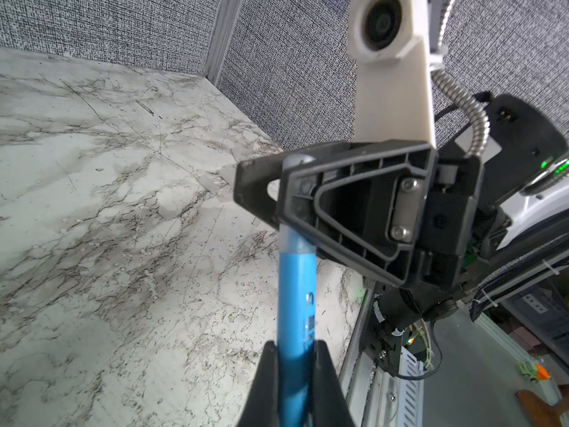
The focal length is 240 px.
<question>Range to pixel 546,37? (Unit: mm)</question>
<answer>about 435mm</answer>
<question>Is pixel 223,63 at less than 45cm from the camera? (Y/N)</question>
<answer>N</answer>
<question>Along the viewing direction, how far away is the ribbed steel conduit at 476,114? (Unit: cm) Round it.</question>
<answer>about 12cm</answer>
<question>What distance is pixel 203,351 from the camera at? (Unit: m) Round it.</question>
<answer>about 0.25m</answer>
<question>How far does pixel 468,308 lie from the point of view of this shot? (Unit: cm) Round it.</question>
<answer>about 63cm</answer>
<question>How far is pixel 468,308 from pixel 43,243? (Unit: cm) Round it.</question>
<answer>about 86cm</answer>
